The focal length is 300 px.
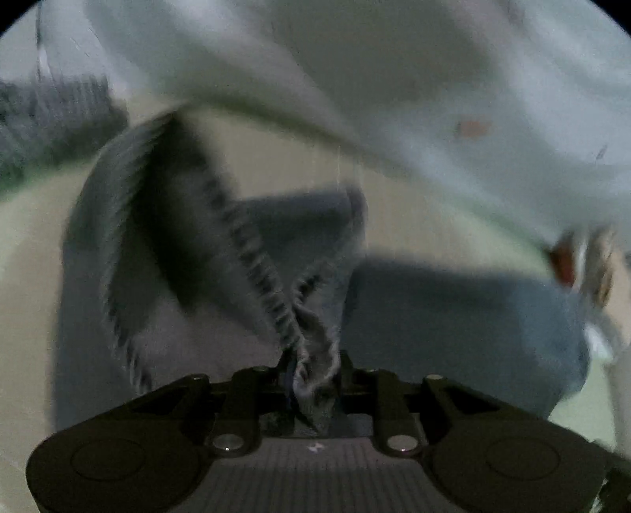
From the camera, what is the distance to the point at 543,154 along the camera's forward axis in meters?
0.37

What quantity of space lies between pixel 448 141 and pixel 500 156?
0.352 ft

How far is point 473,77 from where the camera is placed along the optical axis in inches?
11.53

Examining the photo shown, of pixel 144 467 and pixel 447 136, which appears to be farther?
pixel 447 136

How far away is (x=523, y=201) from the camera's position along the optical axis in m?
0.49

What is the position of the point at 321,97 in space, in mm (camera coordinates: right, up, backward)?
(2, 272, -370)

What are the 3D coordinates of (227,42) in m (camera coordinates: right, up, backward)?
(-0.131, 0.339, -0.294)

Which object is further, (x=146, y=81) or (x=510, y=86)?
(x=146, y=81)

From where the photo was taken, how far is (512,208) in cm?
51.8

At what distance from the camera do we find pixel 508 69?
26.2 cm

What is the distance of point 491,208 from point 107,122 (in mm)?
683

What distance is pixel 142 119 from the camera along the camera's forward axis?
317 millimetres

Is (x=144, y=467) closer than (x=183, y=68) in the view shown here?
Yes

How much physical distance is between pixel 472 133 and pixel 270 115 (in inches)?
12.76

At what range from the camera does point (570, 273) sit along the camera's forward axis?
53.9 cm

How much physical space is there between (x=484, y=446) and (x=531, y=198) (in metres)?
0.63

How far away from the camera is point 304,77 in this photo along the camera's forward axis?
1.133 feet
